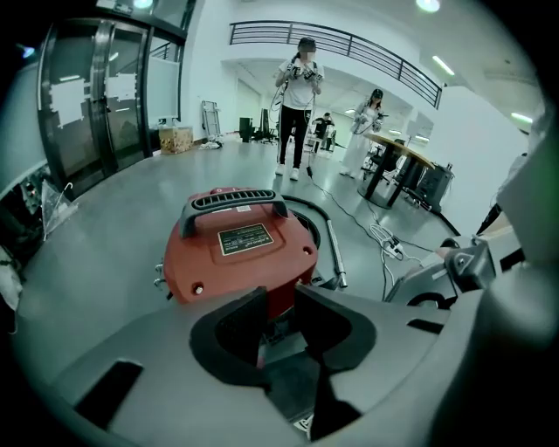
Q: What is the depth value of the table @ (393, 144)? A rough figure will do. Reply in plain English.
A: The camera is 1.0 m from the table @ (393, 144).
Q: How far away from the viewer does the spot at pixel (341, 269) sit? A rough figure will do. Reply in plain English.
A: It's roughly 0.7 m from the lens.
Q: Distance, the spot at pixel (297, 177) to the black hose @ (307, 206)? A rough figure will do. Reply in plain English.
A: roughly 0.6 m
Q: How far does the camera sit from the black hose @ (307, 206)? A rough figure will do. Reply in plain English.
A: I'd estimate 1.1 m.
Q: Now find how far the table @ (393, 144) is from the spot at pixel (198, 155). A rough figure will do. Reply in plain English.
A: About 2.7 m, straight-line.
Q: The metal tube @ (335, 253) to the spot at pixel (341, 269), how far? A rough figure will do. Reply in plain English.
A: I get 0.1 m.
